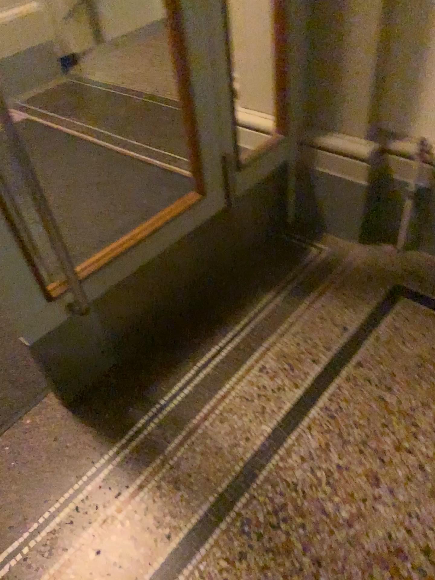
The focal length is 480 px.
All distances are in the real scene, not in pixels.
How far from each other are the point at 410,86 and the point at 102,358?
1409mm

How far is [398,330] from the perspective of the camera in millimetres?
1662

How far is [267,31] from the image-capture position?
1.75 meters

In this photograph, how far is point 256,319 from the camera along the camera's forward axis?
1.77 m

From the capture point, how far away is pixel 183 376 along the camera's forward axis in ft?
5.32

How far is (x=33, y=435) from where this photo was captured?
1511mm

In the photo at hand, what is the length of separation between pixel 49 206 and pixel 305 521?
75.8 inches

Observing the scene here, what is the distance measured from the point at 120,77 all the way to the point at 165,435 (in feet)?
6.24

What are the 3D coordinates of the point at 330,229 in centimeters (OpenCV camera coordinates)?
(48, -23, 204)

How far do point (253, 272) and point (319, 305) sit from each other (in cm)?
32

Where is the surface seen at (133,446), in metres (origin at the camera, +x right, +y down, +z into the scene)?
(-0.25, 0.49, 1.45)

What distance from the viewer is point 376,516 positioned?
1.24m

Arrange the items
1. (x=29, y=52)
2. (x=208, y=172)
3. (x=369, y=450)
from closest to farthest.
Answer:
1. (x=369, y=450)
2. (x=208, y=172)
3. (x=29, y=52)

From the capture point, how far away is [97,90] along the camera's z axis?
359 centimetres

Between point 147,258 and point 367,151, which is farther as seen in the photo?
point 367,151

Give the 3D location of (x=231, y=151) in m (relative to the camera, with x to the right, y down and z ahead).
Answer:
(0.05, -0.48, 1.73)

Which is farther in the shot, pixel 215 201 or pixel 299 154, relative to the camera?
pixel 299 154

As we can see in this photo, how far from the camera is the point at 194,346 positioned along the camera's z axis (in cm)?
171

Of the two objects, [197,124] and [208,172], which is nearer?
[197,124]

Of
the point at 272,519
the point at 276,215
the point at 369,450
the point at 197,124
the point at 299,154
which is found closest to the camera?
the point at 272,519

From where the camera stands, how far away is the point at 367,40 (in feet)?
5.19

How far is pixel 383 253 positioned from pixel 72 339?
1233 mm

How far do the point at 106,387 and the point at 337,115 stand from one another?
50.2 inches
